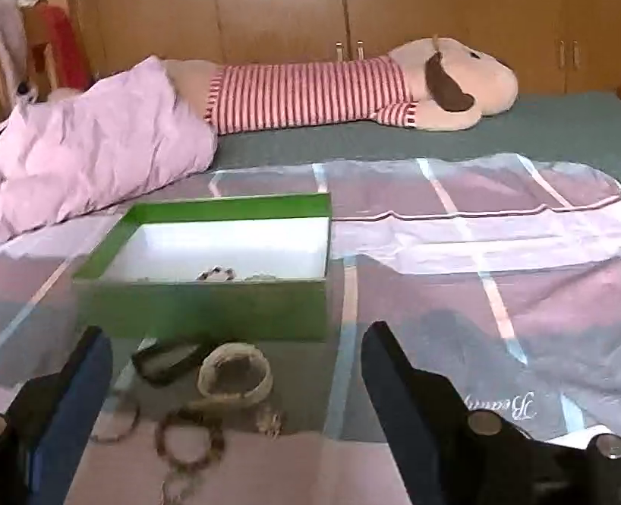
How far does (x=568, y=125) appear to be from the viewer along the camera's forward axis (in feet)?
3.369

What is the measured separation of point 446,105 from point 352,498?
3.085 feet

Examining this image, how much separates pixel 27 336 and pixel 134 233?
21.2cm

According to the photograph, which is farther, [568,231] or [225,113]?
[225,113]

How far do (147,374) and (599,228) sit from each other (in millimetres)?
621

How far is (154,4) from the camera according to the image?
3.956 feet

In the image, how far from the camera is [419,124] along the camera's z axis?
1.056 metres

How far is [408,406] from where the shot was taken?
0.084 metres

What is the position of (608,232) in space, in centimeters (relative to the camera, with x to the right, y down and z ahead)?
(43.6, -1.8, 57.8)

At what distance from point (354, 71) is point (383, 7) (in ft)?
0.953

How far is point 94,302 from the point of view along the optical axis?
0.456 meters

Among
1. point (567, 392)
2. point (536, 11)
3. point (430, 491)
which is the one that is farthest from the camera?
point (536, 11)

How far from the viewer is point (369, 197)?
0.749 metres

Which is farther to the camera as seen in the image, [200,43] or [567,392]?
[200,43]

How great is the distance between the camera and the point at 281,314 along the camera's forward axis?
447mm

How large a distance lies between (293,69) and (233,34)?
0.262 m

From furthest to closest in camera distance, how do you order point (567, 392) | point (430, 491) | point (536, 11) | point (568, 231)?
point (536, 11)
point (568, 231)
point (567, 392)
point (430, 491)

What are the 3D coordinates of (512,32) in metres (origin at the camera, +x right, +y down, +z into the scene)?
(0.664, -0.669, 1.265)

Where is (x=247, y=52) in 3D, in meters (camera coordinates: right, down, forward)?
(-0.178, -0.597, 1.296)

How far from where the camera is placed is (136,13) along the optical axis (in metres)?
1.215

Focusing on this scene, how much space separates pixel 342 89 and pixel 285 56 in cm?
29.2

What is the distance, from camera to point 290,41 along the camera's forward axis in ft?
4.211

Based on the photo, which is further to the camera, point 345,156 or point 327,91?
point 327,91
